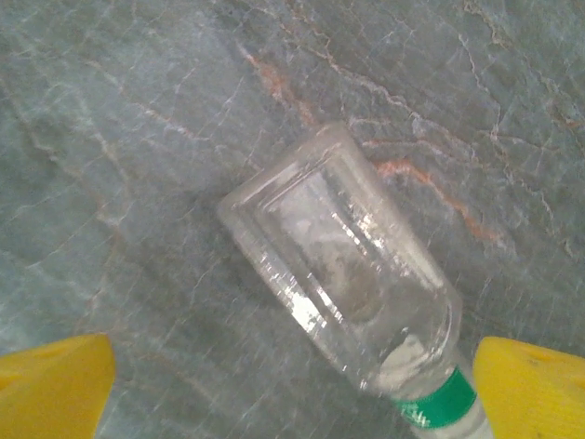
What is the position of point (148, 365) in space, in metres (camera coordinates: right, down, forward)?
(-0.069, 0.070, 0.174)

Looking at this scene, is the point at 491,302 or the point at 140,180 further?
the point at 491,302

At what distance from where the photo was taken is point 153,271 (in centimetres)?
17.3

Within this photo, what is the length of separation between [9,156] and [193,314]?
0.354ft

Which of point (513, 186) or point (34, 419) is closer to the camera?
point (34, 419)

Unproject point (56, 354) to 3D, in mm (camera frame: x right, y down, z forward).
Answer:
(-51, 29, 79)

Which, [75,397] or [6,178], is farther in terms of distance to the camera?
[6,178]

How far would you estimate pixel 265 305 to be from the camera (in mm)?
184

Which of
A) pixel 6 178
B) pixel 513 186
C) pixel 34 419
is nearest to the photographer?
pixel 34 419

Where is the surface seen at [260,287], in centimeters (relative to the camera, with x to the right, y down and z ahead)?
(-1.6, 3.4, 18.3)

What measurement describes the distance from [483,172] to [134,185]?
186mm

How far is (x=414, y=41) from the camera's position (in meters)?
0.19

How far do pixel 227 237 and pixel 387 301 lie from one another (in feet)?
0.27

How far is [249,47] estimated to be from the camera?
0.577 ft

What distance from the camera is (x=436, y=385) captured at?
0.488ft

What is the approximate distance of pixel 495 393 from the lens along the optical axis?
8.5 centimetres

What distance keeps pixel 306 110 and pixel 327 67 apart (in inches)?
0.98

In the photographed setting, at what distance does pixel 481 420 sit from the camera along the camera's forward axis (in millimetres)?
158

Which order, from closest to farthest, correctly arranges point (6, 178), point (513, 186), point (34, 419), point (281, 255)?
1. point (34, 419)
2. point (281, 255)
3. point (6, 178)
4. point (513, 186)

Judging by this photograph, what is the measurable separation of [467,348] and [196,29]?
0.22 m

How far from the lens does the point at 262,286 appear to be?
0.18 m

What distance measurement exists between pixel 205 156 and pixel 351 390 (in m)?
0.14

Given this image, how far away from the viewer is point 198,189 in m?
0.17
